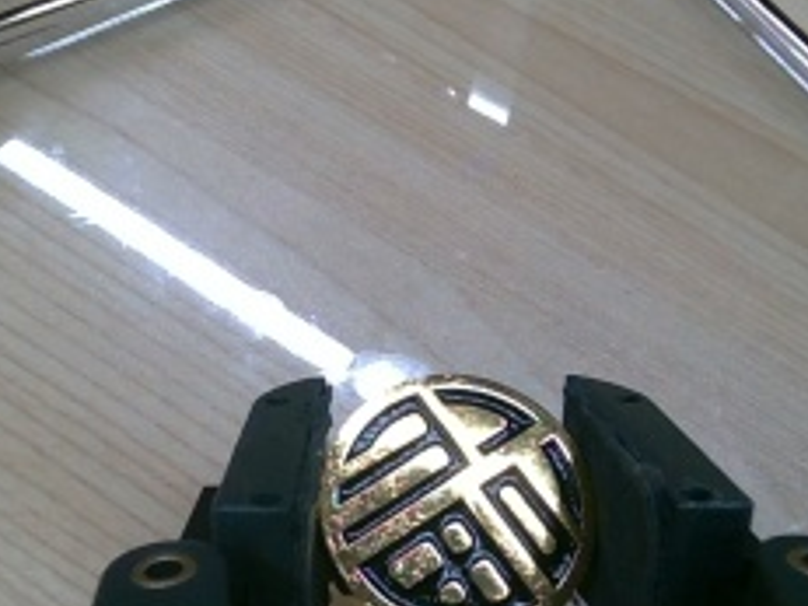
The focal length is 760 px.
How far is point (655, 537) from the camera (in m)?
0.07
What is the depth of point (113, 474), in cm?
12.1
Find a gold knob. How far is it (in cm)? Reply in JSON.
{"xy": [456, 530], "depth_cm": 7.6}
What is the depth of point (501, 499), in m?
0.08
